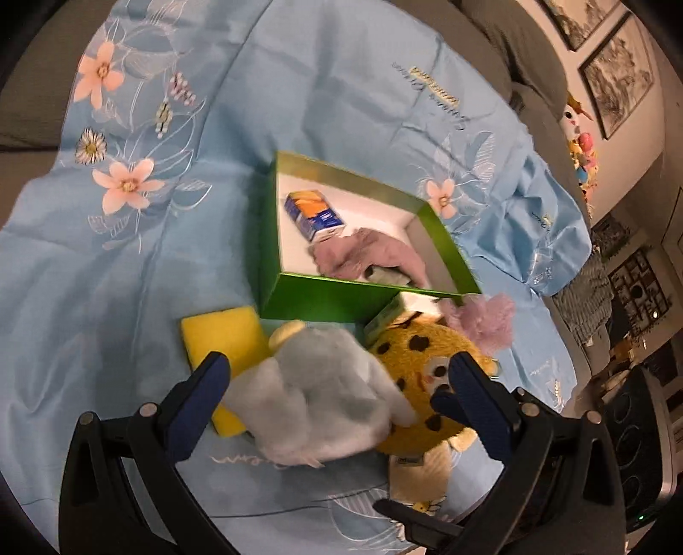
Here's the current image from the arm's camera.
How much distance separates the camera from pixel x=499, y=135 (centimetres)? 38.5 cm, roughly.
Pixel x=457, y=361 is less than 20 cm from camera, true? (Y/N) Y.
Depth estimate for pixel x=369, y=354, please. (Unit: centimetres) The depth is 16.8 cm.
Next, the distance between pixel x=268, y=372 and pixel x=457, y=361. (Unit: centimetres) 10.4 cm or so.
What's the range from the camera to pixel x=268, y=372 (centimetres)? Close to 14.3 cm.
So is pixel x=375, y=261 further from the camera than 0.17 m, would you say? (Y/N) Y.
